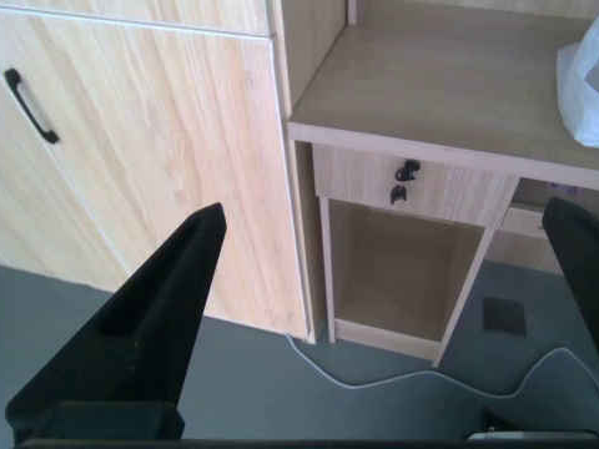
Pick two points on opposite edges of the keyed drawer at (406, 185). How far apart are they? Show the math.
True span ≈ 28.1 cm
Endpoints: (314, 170), (508, 202)
Span in pixels = √((508 − 314)² + (202 − 170)²) = 197 px
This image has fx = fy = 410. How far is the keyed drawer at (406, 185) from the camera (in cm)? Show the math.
Depth = focal length × true span ÷ span in pixels = 410 × 28.1 ÷ 197 = 58.5 cm
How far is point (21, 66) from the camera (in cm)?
58.9
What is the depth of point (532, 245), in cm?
112.8
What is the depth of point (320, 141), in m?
0.553
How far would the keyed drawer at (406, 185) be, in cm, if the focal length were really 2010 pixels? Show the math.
Depth = focal length × true span ÷ span in pixels = 2010 × 28.1 ÷ 197 = 286.7 cm
